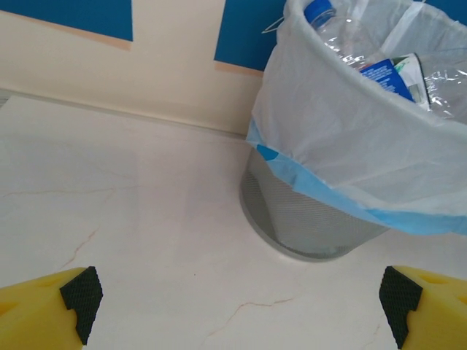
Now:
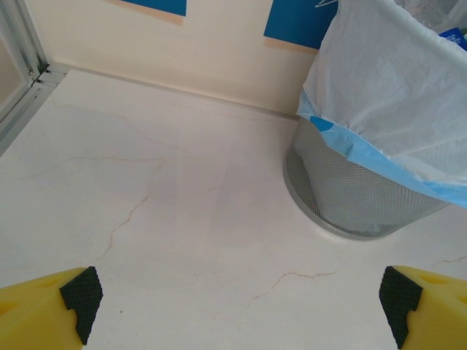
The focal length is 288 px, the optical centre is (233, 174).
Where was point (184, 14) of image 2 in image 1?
[131, 40]
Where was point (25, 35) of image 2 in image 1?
out of view
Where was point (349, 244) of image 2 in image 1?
[307, 267]
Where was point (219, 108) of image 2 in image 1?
[174, 132]
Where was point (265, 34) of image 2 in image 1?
[215, 59]
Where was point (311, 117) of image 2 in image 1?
[258, 146]
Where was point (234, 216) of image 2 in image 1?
[189, 246]
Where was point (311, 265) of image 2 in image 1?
[268, 293]
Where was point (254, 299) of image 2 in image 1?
[209, 335]
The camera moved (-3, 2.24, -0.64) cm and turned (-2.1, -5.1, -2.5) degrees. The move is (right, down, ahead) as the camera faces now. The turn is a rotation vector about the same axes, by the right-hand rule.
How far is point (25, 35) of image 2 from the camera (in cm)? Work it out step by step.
In image 1: out of view, so can't triangulate
Depth by eye ≈ 47.2 cm
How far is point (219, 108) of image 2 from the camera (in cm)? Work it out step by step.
In image 1: (174, 132)
Lens distortion: small
With the camera's turn undone = (174, 132) rotated by (2.1, 5.1, 2.5) degrees = (202, 120)
Parallax in x = 202 - 219 = -17 px
Pixels from centre = 202 - 233 = -31 px
Depth = (focal length · move right - pixels from centre · move ahead) / parallax = (288 · (-3) - (-31) · (-0.64)) / (-17) = (-864 - 19.84) / (-17) = -883.84 / (-17) = 52.0 cm
